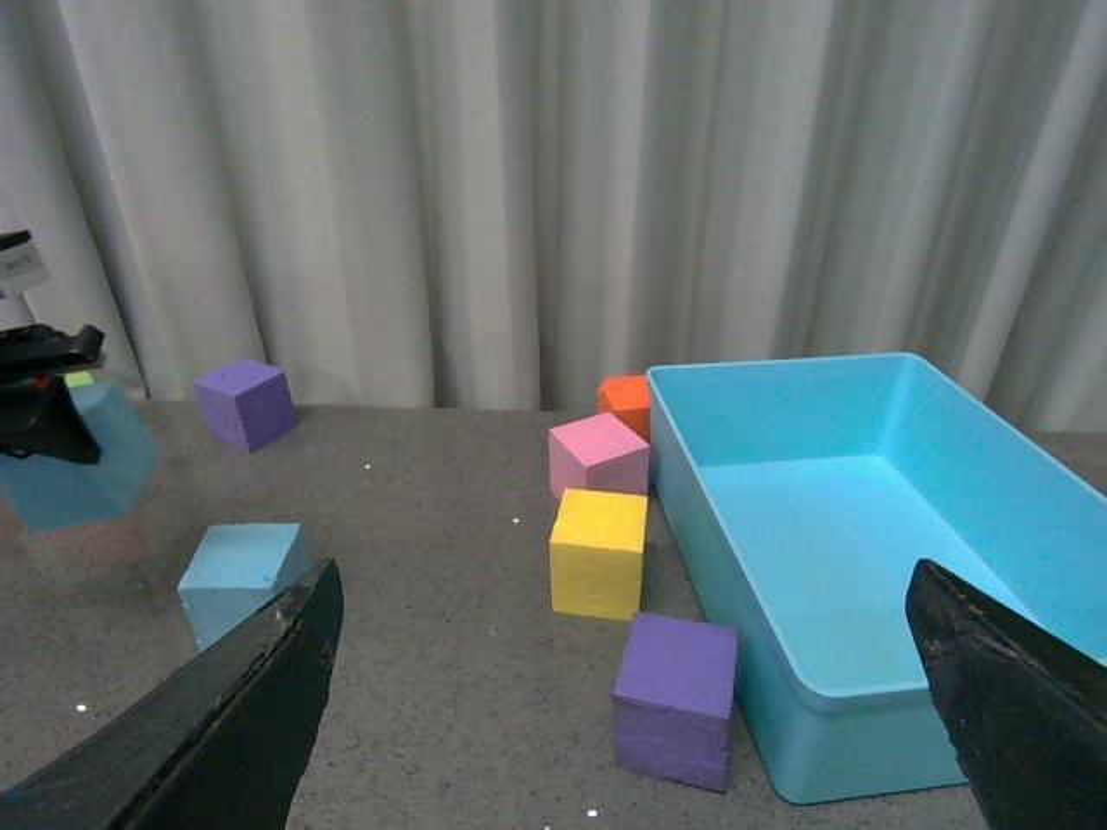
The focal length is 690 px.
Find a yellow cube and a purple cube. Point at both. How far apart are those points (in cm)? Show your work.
Yellow cube: pixel (597, 540), depth: about 43.7 cm
Purple cube: pixel (675, 683), depth: about 34.8 cm
Gap across the image: about 6.7 cm
Depth gap = 43.7 - 34.8 = 8.9 cm
Straight-line distance = sqrt(gap across the image^2 + depth gap^2) = sqrt(6.7^2 + 8.9^2) = 11.1 cm
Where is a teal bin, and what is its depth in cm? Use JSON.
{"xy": [813, 476], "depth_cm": 60.8}
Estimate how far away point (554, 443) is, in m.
0.56
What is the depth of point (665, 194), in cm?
63.4
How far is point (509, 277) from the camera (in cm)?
64.7
